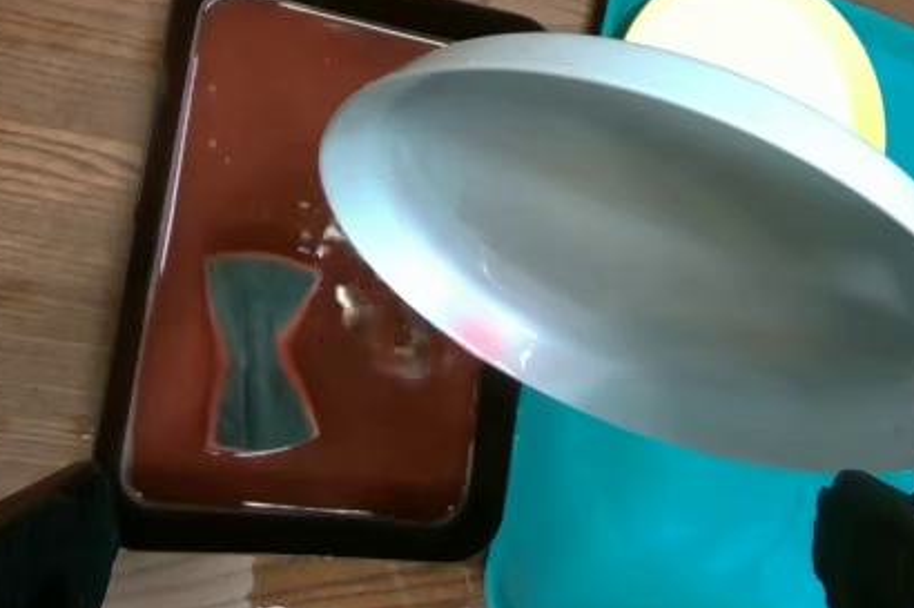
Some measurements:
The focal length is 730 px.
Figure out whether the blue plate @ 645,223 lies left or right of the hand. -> right
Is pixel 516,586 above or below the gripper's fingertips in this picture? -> In the picture, pixel 516,586 is below the gripper's fingertips.
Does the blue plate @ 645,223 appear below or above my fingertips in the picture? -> The blue plate @ 645,223 appears above the fingertips in the picture.
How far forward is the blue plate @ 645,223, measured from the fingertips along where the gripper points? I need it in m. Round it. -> Around 0.12 metres forward.
